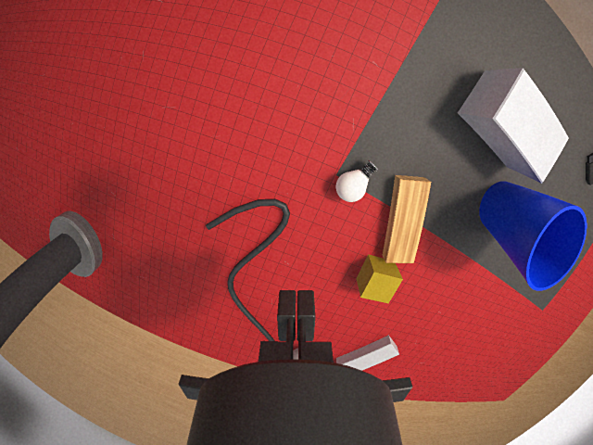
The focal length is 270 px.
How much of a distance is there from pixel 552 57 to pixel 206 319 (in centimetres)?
52.1

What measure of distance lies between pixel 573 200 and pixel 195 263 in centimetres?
48.5

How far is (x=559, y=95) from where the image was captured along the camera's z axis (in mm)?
180

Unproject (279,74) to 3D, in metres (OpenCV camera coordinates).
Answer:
(-0.014, -0.122, 0.204)

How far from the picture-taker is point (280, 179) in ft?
0.80

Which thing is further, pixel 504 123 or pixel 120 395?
pixel 120 395

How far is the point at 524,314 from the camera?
308mm

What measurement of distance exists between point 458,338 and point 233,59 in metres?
0.44

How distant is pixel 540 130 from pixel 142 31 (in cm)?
36.0

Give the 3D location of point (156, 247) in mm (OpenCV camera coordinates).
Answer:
(-158, 28, 280)

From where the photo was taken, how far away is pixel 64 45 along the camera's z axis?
0.18 meters

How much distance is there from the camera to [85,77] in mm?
200

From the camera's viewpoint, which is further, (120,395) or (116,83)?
(120,395)

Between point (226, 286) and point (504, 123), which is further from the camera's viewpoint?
point (226, 286)

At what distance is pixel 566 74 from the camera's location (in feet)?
0.55

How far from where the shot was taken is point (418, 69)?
0.636 feet

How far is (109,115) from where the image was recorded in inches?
8.61
